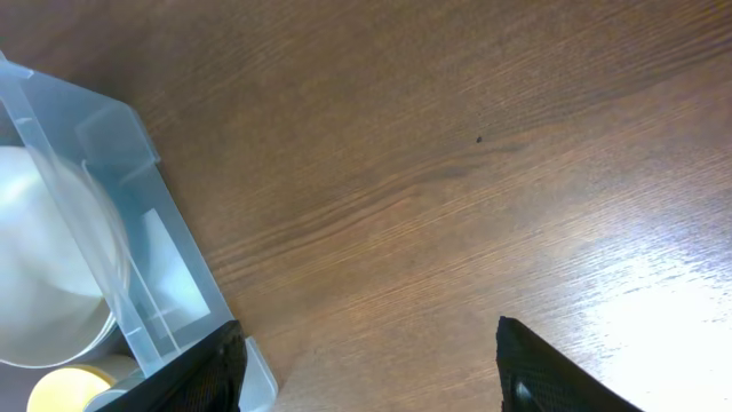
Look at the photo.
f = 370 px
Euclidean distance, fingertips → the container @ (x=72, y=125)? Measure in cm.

32.5 centimetres

